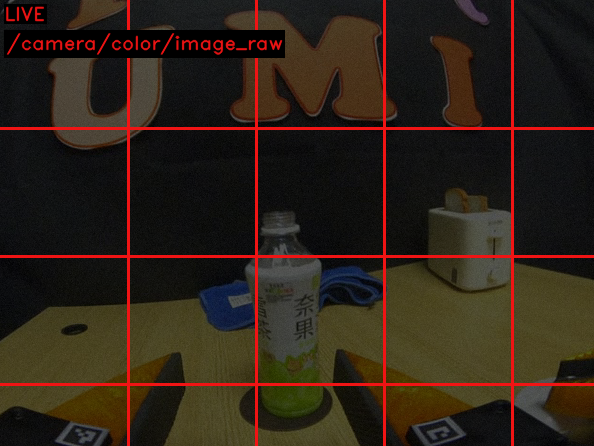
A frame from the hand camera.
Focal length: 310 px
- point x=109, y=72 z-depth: 45.5 centimeters
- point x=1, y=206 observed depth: 41.3 centimeters
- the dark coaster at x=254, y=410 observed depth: 23.2 centimeters
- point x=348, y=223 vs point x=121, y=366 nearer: point x=121, y=366
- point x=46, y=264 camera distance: 46.9 centimeters
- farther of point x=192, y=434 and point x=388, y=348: point x=388, y=348
